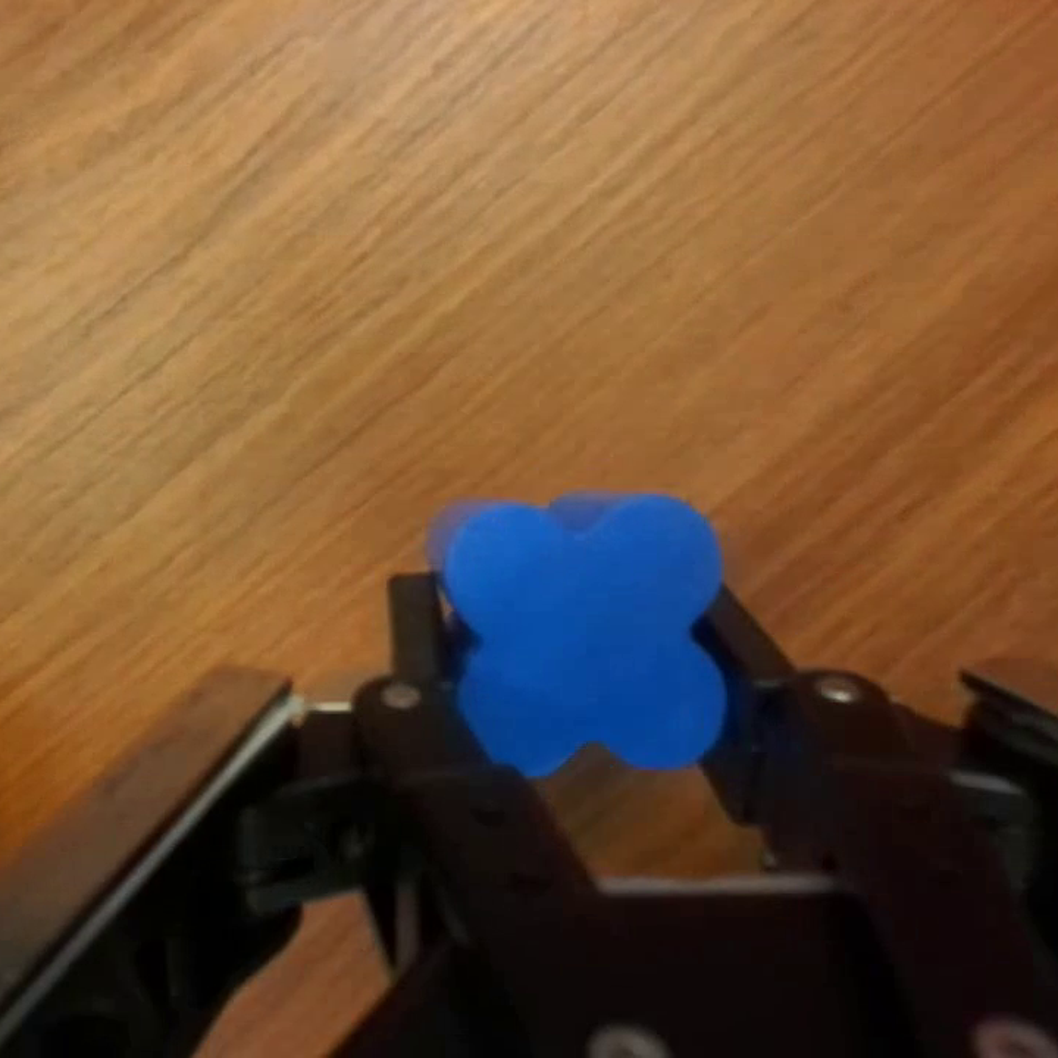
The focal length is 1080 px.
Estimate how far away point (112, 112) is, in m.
0.210
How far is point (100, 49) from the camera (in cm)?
21.0
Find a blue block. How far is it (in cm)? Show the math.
Pixel: (587, 639)
Endpoints: (575, 494), (596, 744)
Apparent size = √((596 − 575)² + (744 − 494)²) = 251 px
True size ≈ 3.6 cm
Distance from the camera = focal length × true size / apparent size = 1080 × 3.6 / 251 = 15.5 cm
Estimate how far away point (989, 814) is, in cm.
11.4
